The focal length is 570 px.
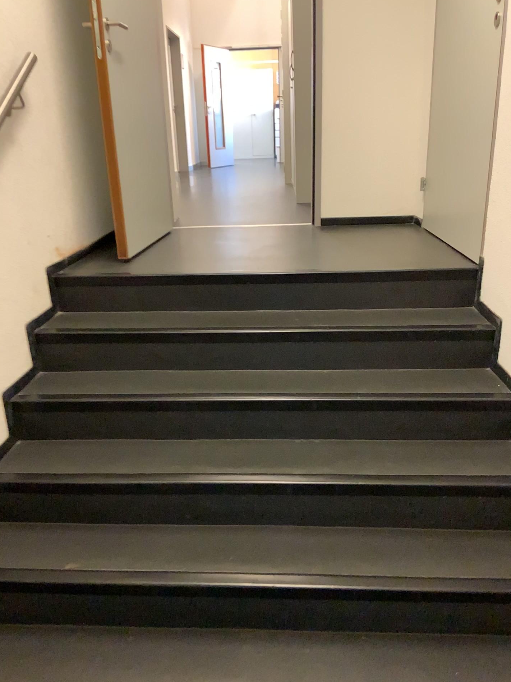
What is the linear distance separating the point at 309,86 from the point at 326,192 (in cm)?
126

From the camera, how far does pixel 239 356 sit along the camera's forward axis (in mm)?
2313

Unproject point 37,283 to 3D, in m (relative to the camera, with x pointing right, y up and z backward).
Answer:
(-0.90, 0.24, -2.37)

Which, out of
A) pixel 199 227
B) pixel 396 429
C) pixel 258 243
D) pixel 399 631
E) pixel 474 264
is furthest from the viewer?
pixel 199 227

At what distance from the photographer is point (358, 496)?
6.20 ft

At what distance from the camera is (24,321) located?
2248 mm

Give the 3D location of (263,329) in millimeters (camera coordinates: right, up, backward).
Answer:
(34, 46, -2264)

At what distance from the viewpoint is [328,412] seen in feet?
6.81

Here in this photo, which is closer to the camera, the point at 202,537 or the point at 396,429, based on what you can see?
the point at 202,537

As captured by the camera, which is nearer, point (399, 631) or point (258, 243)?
point (399, 631)

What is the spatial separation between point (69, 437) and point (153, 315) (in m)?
0.59

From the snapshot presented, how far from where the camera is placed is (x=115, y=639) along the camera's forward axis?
171 centimetres

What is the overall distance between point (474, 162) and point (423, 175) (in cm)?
93

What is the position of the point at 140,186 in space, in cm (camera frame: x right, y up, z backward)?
(-59, 79, -292)

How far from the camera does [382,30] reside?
323cm

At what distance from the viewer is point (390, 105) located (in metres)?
3.34

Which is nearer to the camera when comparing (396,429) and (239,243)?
(396,429)

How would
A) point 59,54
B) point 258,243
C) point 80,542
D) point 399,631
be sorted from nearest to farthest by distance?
point 399,631
point 80,542
point 59,54
point 258,243

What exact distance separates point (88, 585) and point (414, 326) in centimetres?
147

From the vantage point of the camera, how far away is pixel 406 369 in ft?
7.25

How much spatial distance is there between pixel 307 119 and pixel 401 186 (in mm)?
1337

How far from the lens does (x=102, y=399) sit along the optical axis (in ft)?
6.98

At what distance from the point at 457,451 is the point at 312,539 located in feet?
1.97
